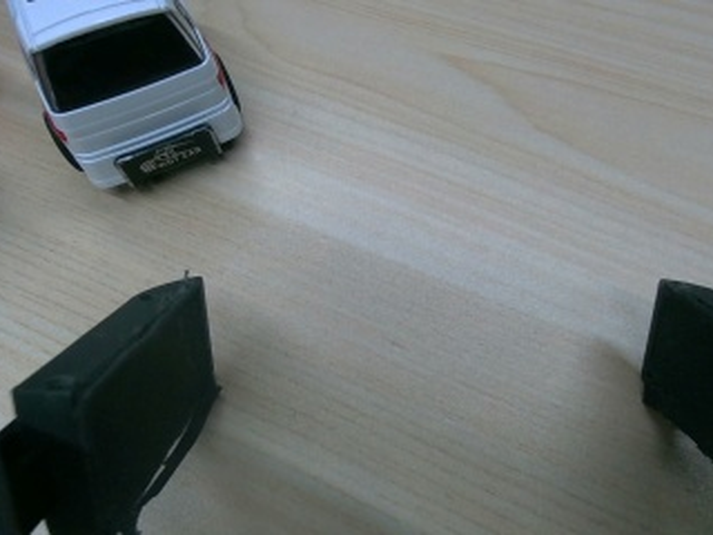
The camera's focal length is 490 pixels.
How big is the depth gap between the spot at pixel 272,123 and the toy car at 123,83? Use millimetres. No need to be exact. Answer in a sentence.
Answer:
The distance from the camera to the spot at pixel 272,123 minus the distance to the toy car at 123,83 comes out to 27 millimetres.
Going by depth from the camera, is the spot at pixel 665,52 the nearer one relative to the spot at pixel 203,123?
Answer:
No
How far into the scene is the spot at pixel 477,85, counting from the camera? Use millimetres. No need to be exact. Answer in a sentence.
Answer:
The camera is separated from the spot at pixel 477,85 by 136 millimetres.
Give the depth of the spot at pixel 694,74 relative to the camera. Use millimetres. No need to be exact. Answer in a sentence.
Answer:
The estimated depth of the spot at pixel 694,74 from the camera is 135 millimetres.
Judging from the image, how far is the toy car at 123,83 from the spot at pixel 656,79? Use millimetres. No need to be exact. Answer in a sentence.
Answer:
Measured point to point, the toy car at 123,83 and the spot at pixel 656,79 are 140 millimetres apart.
How far does the spot at pixel 656,79 lie from the point of view of this shot? Use millimetres. No need to be exact. Answer in a sentence.
Answer:
The estimated depth of the spot at pixel 656,79 from the camera is 134 millimetres.
If I'm looking through this camera, how far away is the spot at pixel 671,56? Use millimetres. No need to be exact. Answer in a sentence.
Answer:
From the viewpoint of this photo, the spot at pixel 671,56 is 139 millimetres away.
